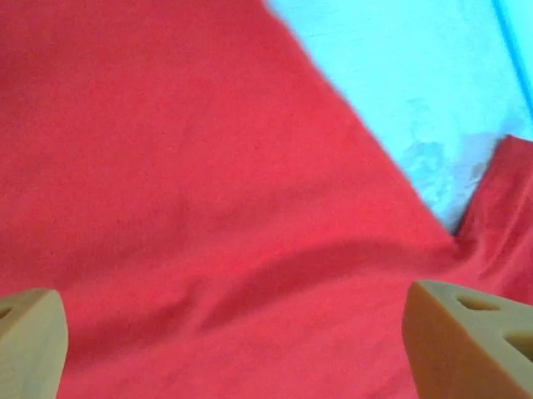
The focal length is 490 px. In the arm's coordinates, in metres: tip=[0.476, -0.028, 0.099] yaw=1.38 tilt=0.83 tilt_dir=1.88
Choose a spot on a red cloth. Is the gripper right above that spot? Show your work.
Red cloth: at (75, 108)
Where the gripper would land: (53, 220)
Gap right in the picture ≈ 0.008 m
Gap up in the picture ≈ 0.034 m
Picture right, in the arm's axes = (cos(yaw), sin(yaw)) = (cos(1.38), sin(1.38)) = (0.190, 0.982)
Picture up, in the arm's axes = (-sin(yaw), cos(yaw)) = (-0.982, 0.190)
Move = gap right × picture right + gap up × picture up = 0.008 × (0.190, 0.982) + 0.034 × (-0.982, 0.190) = (-0.032, 0.014) m
New position = tip + move = (0.476, -0.028) + (-0.032, 0.014) = (0.444, -0.014) m
Distance to move = √((-0.032)² + 0.014²) = 0.035 m
Lined up (within 0.02 m)? 0.035 ≥ 0.02, so no
